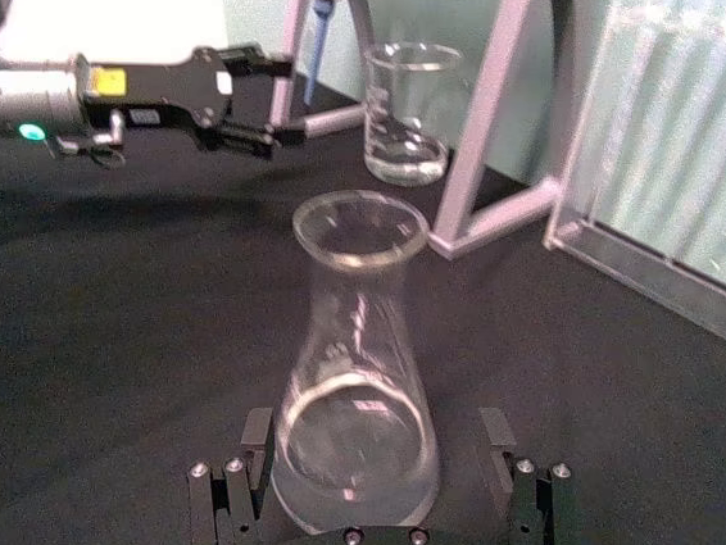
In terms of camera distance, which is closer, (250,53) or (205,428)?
(205,428)

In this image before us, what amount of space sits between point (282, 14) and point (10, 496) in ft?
2.51

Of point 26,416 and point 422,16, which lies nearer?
point 26,416

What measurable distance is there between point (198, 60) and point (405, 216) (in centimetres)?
25.1

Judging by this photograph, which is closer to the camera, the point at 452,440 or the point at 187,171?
the point at 452,440

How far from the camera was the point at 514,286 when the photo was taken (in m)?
0.38

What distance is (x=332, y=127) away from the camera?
62.2 cm

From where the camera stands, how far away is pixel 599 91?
0.35 meters

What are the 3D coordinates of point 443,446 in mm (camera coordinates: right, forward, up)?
(43, 271, -93)

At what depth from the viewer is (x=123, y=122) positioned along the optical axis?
33.6 cm

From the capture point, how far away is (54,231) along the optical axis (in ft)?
1.41

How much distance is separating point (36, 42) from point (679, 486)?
106.1 cm

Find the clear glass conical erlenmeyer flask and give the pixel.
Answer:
(355, 378)

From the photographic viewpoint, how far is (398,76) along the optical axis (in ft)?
1.46

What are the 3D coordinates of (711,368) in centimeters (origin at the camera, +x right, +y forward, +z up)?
(21.9, 32.0, -6.0)

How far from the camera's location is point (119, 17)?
2.910 ft

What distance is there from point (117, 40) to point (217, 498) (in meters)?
1.00

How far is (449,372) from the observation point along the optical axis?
0.31 m
